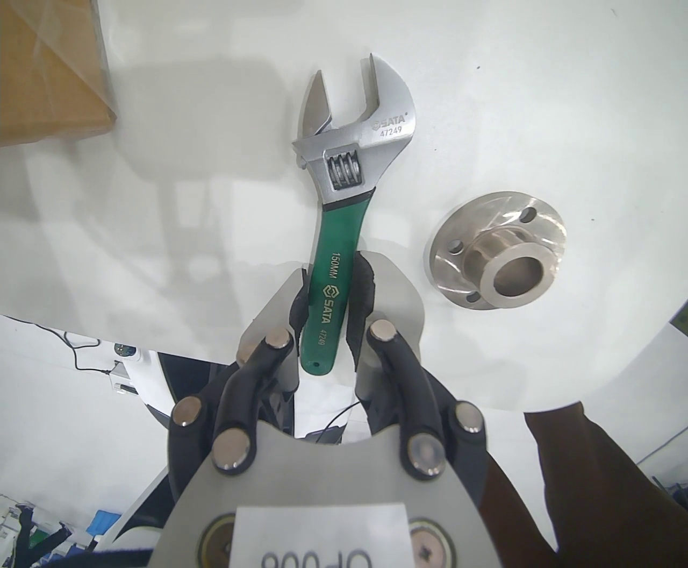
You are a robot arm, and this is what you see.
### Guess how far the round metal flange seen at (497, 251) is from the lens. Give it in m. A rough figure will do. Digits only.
0.09

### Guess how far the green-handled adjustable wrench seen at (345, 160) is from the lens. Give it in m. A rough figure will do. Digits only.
0.10

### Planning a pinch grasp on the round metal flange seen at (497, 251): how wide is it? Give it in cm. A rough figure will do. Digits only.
6

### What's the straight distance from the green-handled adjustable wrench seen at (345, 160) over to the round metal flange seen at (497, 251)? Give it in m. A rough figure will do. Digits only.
0.07

